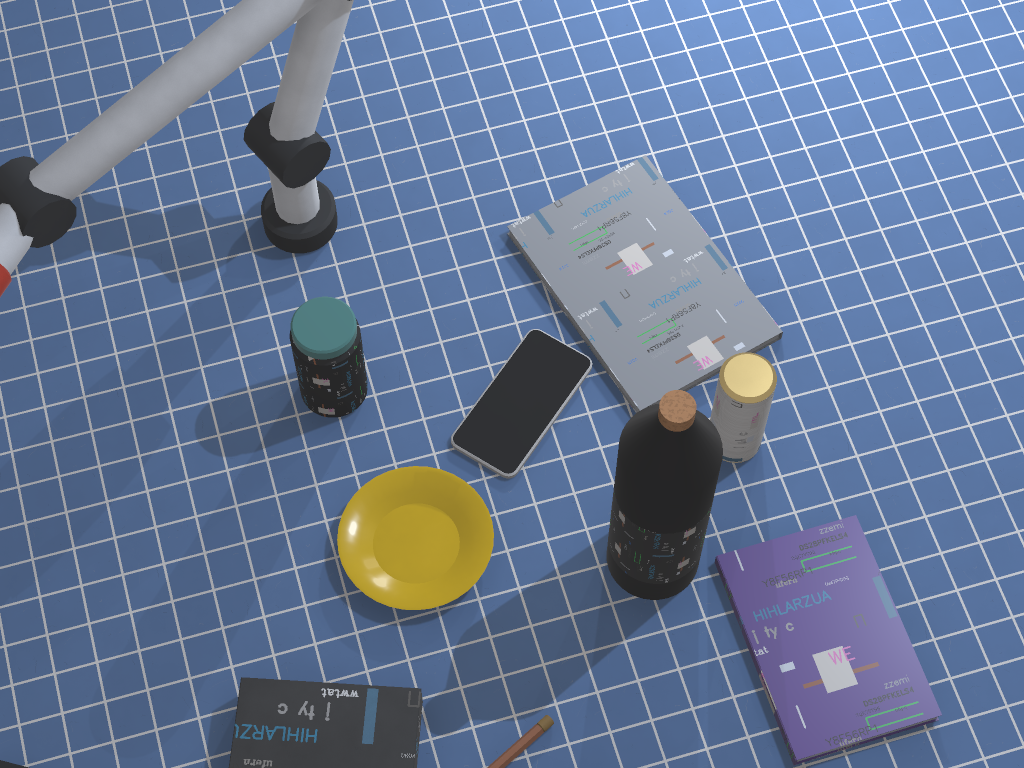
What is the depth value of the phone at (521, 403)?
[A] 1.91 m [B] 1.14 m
A
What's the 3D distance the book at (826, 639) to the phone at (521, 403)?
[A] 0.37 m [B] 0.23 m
A
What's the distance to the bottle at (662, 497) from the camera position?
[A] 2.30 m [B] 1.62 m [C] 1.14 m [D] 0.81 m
B
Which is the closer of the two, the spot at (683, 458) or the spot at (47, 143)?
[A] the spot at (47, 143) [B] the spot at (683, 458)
B
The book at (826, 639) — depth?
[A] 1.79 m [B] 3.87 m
A
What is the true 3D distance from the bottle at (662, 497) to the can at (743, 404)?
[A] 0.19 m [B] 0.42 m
A
